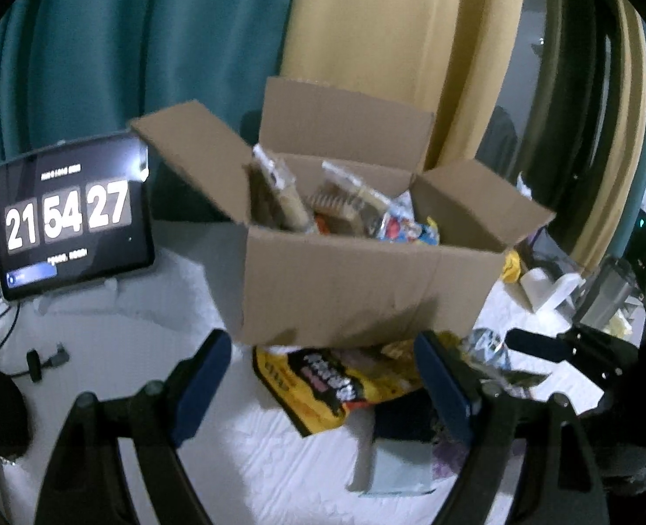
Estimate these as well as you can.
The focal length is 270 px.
(1) Let me know the depth of the surface at column 436, row 187. (Unit: centimetres)
Solution: 37.6
(2) Camera distance of the pale blue packet at column 401, row 467 in centimetres?
Solution: 16.1
(3) Give the depth of the surface at column 243, row 366 relative to the camera. (Unit: centimetres)
Solution: 22.7
(4) From the camera, how far is the open cardboard box at column 344, row 286 in centimetres?
Solution: 20.8
(5) What's the depth of the surface at column 162, row 110 in this frame in centimetres?
Solution: 17.6
(6) Estimate the camera's range to the surface at column 102, row 307. (Unit: centimetres)
Solution: 22.4
(7) Give the depth of the surface at column 321, row 361 relative to the camera. (Unit: centimetres)
Solution: 23.6
(8) For this image, determine the depth of the surface at column 221, row 113. (Unit: centimetres)
Solution: 33.7
